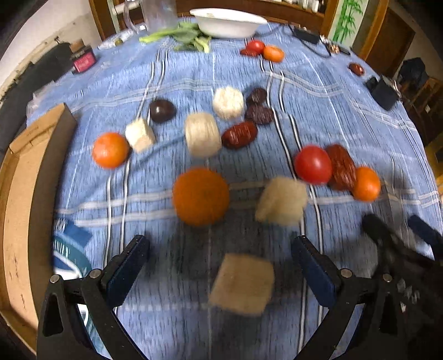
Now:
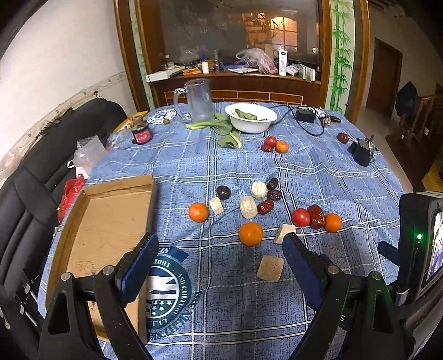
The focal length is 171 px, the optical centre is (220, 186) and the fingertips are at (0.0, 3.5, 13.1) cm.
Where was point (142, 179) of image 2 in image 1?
[53, 112]
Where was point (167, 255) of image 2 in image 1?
[64, 235]
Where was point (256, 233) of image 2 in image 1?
[209, 196]
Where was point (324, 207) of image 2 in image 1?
[350, 151]
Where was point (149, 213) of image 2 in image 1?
[46, 160]
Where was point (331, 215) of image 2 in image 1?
[365, 169]
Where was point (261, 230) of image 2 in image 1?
[227, 187]
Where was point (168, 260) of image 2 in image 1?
[66, 243]
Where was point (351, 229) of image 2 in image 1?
[388, 201]
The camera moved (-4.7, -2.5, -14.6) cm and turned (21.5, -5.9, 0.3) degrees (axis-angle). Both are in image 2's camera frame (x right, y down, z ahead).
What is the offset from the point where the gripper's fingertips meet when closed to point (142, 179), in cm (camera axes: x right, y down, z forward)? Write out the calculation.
Same point in image 1: (53, 112)
Lens distortion: too large to triangulate
Estimated depth ≈ 32.2 cm
Right of the camera ≈ -16.0 cm
Down from the camera ≈ -1.5 cm
From the fingertips = (right, down, depth) − fingertips = (-16.0, -1.5, 32.2) − (0.0, 3.5, 13.1) = (-16.0, -5.0, 19.1) cm
Between the fingers? no
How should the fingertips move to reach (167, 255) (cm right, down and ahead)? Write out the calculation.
Same point in image 1: (64, 235)
Lens distortion: too large to triangulate
Estimated depth ≈ 23.1 cm
Right of the camera ≈ -8.0 cm
Down from the camera ≈ 10.3 cm
From the fingertips = (right, down, depth) − fingertips = (-8.0, 10.3, 23.1) − (0.0, 3.5, 13.1) = (-8.0, 6.8, 10.0) cm
Between the fingers? no
